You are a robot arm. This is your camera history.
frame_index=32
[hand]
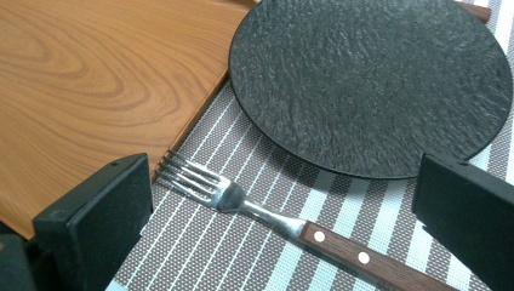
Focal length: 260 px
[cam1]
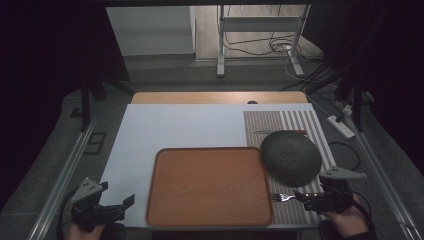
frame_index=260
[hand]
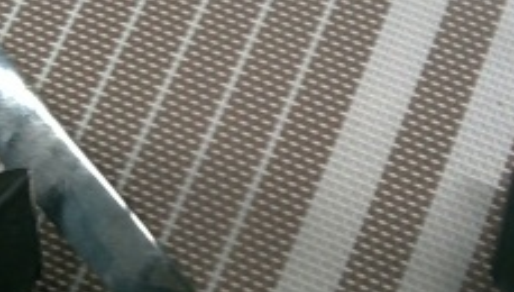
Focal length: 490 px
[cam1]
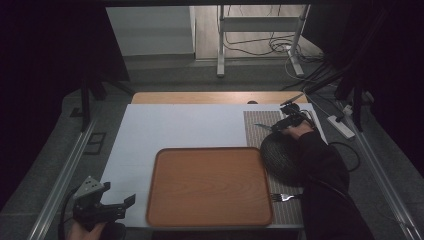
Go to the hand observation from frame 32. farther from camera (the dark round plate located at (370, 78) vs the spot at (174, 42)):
spot at (174, 42)
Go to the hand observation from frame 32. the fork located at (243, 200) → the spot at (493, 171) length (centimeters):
17.5
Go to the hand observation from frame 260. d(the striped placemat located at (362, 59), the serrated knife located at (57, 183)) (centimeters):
6.9
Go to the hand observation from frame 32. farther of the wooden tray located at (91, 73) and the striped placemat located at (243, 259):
wooden tray
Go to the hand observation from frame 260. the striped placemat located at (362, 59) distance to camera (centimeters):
10.6
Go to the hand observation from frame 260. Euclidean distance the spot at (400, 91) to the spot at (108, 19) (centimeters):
6.5
